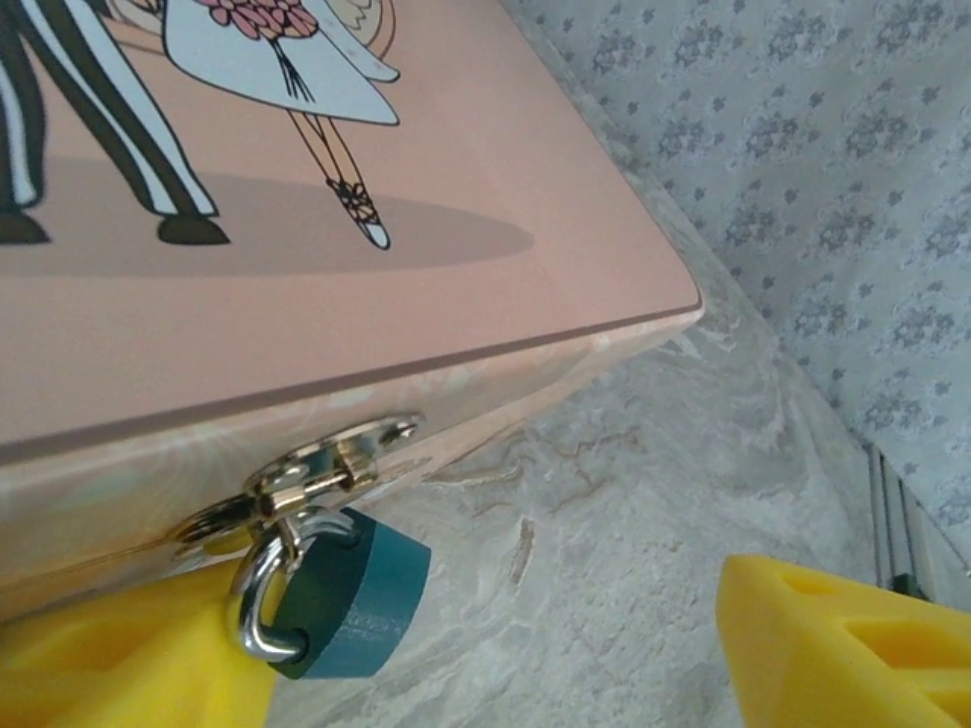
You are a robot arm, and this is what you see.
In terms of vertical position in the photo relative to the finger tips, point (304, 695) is further down.
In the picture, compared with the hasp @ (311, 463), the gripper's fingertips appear lower.
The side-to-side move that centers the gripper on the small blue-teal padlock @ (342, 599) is 2 centimeters left.
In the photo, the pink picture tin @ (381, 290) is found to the left of the gripper.
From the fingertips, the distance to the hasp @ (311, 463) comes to 4 centimeters.
